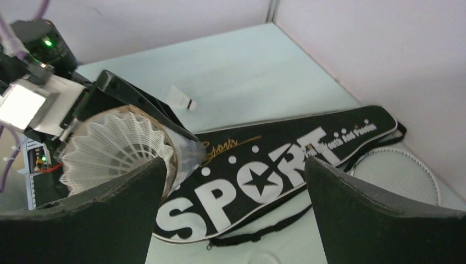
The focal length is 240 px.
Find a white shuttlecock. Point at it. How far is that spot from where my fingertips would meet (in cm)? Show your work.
Where the fingertips would meet: at (233, 160), depth: about 14.9 cm
White shuttlecock: at (117, 141), depth: about 15.0 cm
Ahead = object depth - fingertip depth = 15.0 - 14.9 = 0.1 cm
Right of the fingertips: about -7.4 cm
Down from the fingertips: about -1.2 cm
Distance = sqrt(ahead^2 + right^2 + down^2) = sqrt(0.1^2 + (-7.4)^2 + (-1.2)^2) = 7.5 cm
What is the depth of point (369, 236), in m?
0.076
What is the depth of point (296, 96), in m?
0.695
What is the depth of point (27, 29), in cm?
25.1
